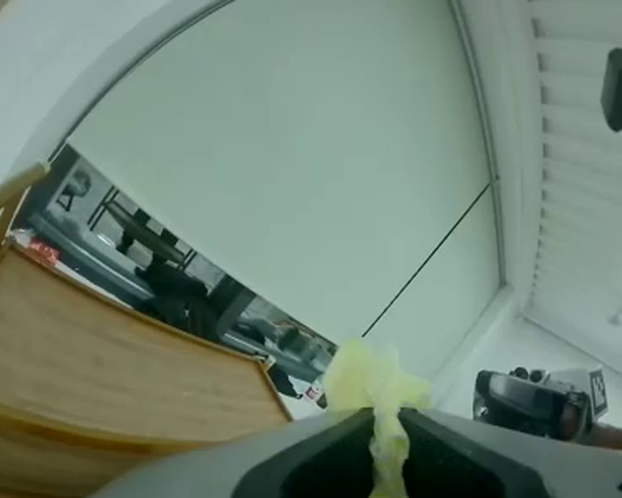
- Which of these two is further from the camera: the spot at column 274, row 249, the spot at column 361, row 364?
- That would be the spot at column 274, row 249.
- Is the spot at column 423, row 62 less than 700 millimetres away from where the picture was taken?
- No
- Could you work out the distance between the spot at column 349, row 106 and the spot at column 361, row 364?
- I'd say 1159 millimetres.
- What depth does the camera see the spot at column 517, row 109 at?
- Depth: 1236 millimetres.
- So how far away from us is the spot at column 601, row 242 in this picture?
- 1384 millimetres or so.
